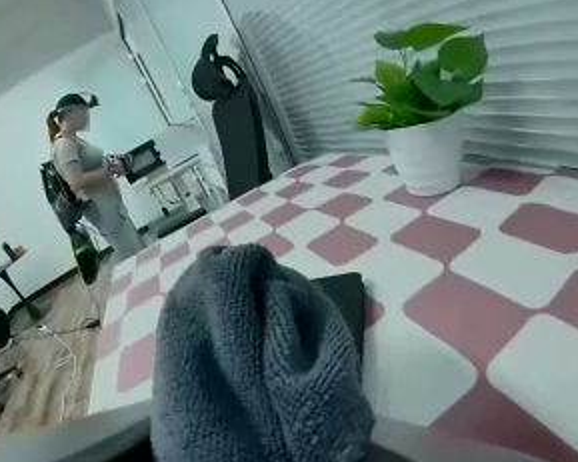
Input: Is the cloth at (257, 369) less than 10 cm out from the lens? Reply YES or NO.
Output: YES
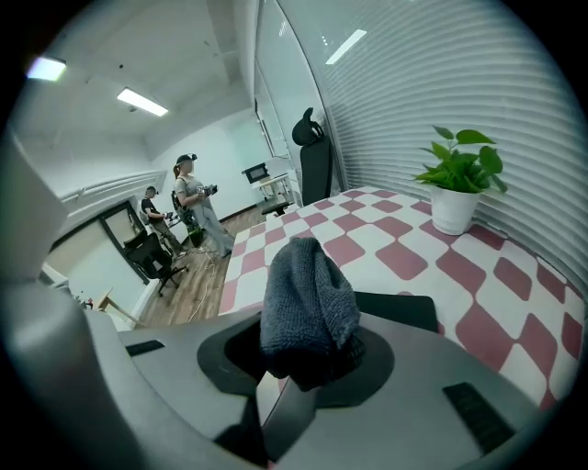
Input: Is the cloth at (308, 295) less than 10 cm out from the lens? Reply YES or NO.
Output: YES
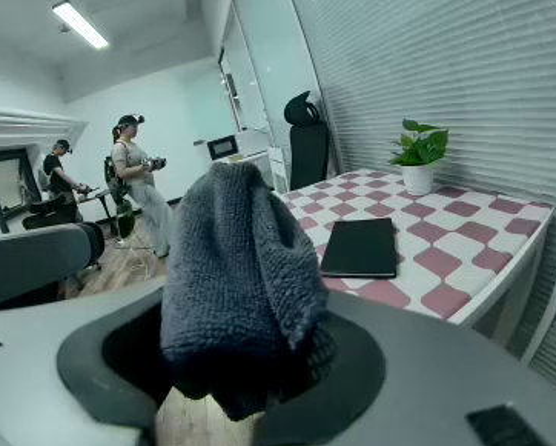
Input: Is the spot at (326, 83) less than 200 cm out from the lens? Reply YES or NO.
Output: YES
